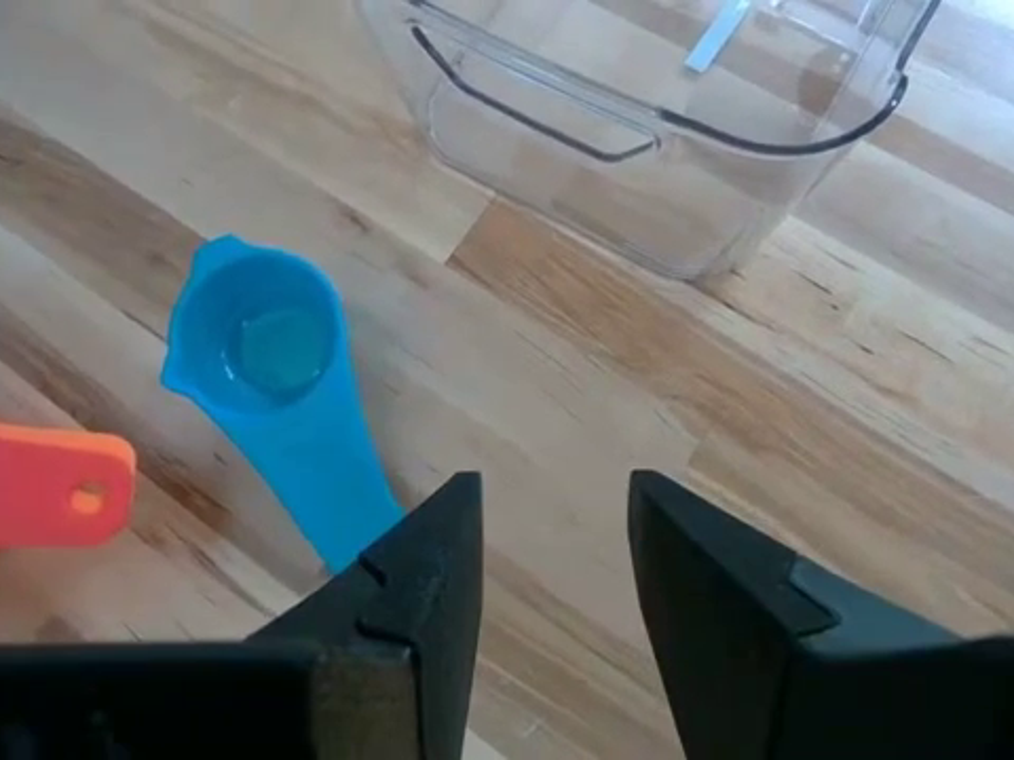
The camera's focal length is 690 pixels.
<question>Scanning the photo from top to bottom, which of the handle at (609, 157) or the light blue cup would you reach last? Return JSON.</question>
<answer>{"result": "the light blue cup"}</answer>
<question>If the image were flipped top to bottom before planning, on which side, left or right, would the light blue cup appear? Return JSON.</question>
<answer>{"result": "left"}</answer>
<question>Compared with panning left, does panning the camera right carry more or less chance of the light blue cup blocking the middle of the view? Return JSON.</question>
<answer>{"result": "less"}</answer>
